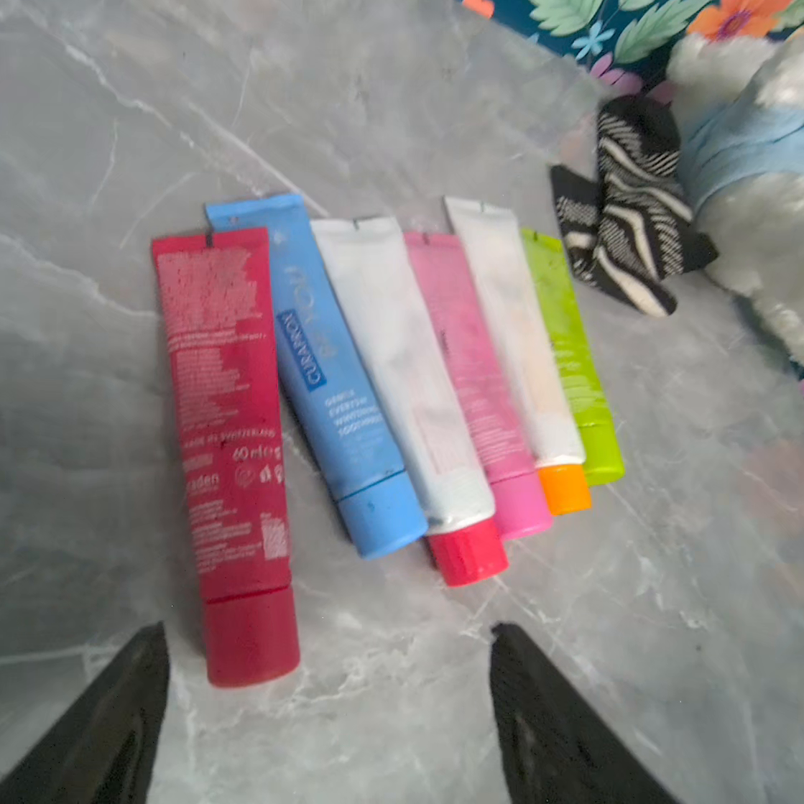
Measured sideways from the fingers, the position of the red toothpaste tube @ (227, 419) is 3.8 centimeters left.
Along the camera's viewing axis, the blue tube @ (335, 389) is 18.2 centimeters out.
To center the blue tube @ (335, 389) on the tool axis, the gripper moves 0.3 centimeters left and 0.1 centimeters up.
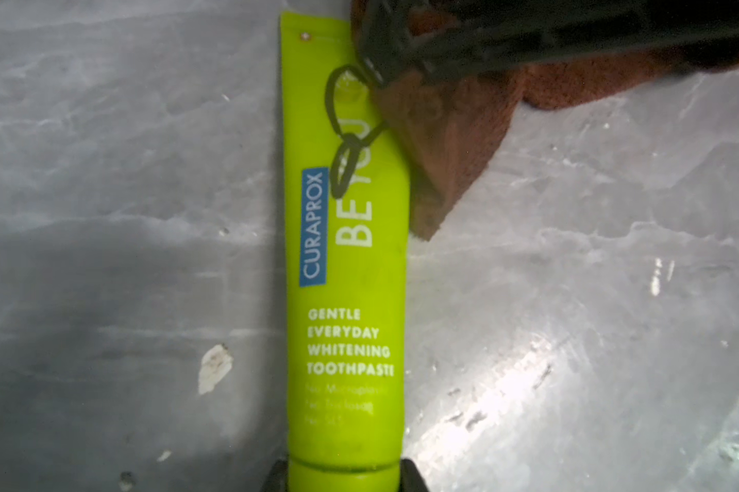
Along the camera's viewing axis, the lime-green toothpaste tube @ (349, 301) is 8.8 centimeters out.
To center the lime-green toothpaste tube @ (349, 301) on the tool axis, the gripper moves 0.1 centimeters left and 4.4 centimeters up.
